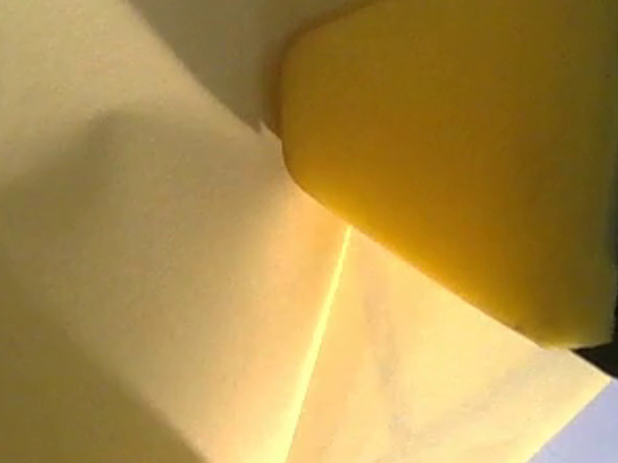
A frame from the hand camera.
please estimate depth for pixel 72,186
The camera sees pixel 72,186 at a depth of 7.6 cm.
Estimate depth: pixel 111,401.
The distance from the camera to pixel 111,401 is 8.0 cm.
How far away does pixel 78,343 sit from the point where this was shot?
Looking through the camera, pixel 78,343 is about 7.8 cm away.
Given 10 cm, is pixel 372,40 nearer the camera than that? (yes/no)
Yes.
Pixel 403,436 vs pixel 84,393: is the first one farther from the camera? (yes/no)
Yes.
Along the viewing direction, how far away is pixel 195,245?
Looking through the camera, pixel 195,245 is about 8.5 cm away.
